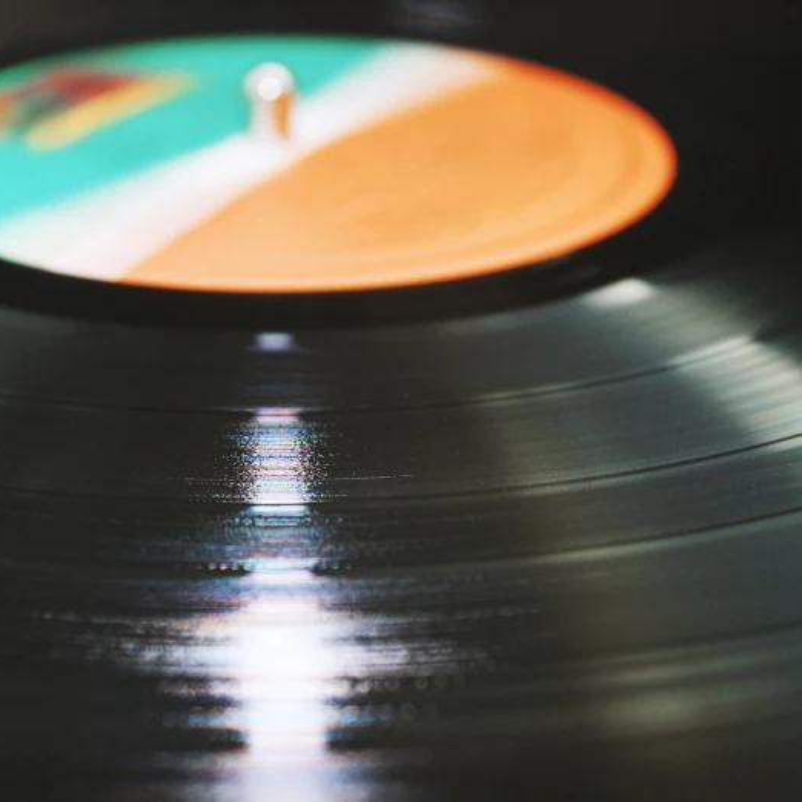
1. the depth at the metal spindle pin?
~11.0 in
2. the depth at the spot at pixel 186,403?
~8.4 in
3. the depth at the record label?
~10.4 in
4. the depth at the spot at pixel 5,146?
~11.1 in
5. the depth at the spot at pixel 715,457?
~8.0 in
6. the depth at the spot at pixel 69,395?
~8.5 in
